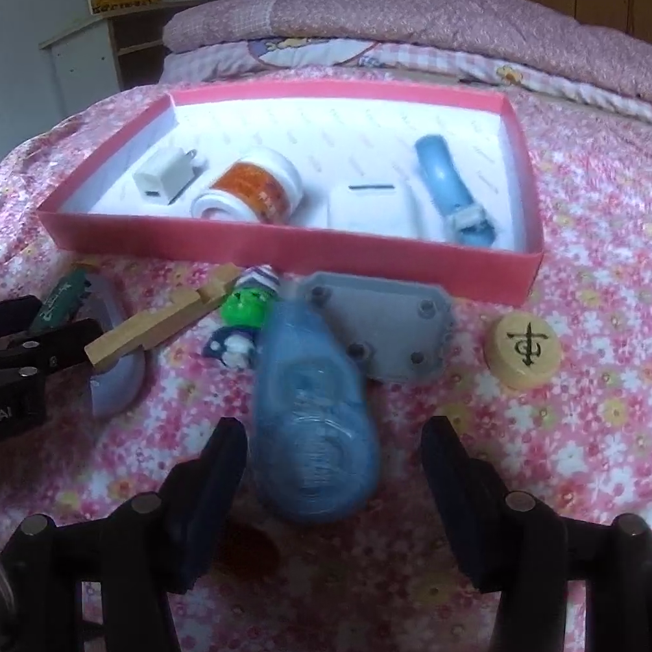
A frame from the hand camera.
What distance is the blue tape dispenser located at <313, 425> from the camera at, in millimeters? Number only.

117

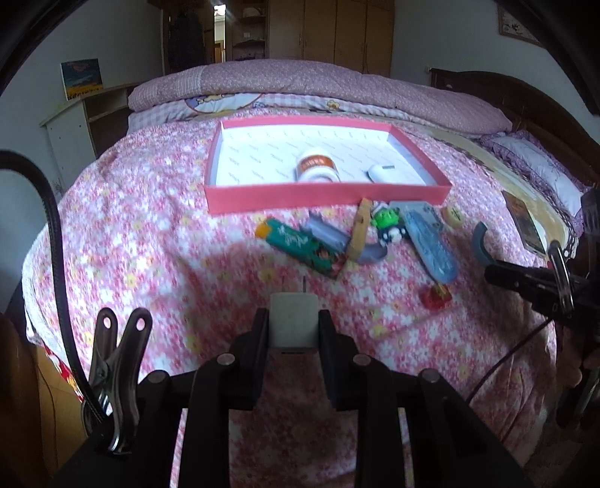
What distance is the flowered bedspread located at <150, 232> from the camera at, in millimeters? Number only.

183

